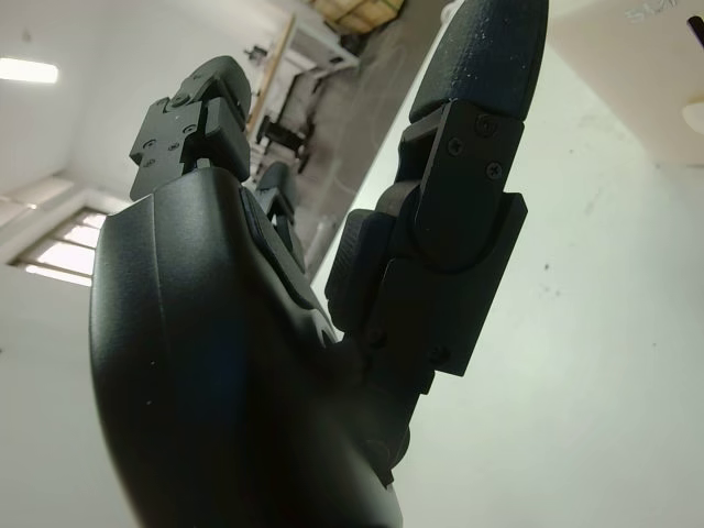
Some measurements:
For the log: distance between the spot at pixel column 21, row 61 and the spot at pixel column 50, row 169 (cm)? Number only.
123.4
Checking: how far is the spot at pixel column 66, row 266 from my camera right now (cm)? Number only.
330.1
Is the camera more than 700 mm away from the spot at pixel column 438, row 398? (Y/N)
N.
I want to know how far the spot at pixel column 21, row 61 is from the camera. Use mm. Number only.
2728
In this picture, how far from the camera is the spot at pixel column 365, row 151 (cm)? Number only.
221.7
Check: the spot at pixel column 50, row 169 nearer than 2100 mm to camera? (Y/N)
N.
